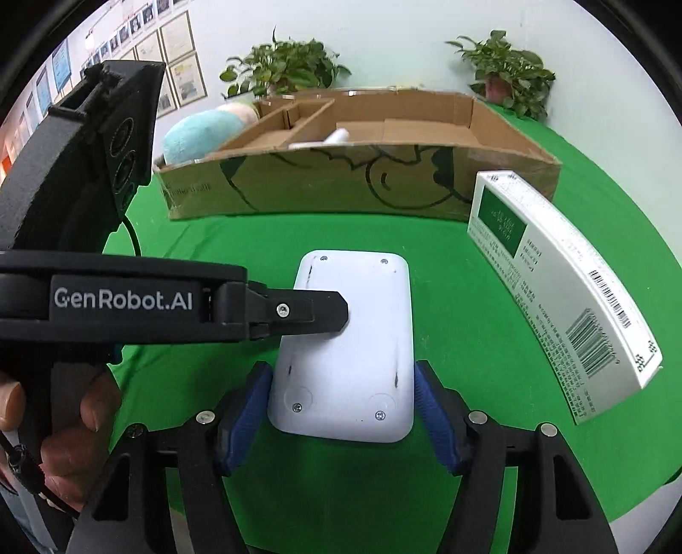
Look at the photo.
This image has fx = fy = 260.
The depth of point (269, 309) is 8.9 cm.
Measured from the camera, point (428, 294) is 17.6 cm away.
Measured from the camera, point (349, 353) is 12.2 cm away.
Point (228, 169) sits 20.2 cm from the camera.
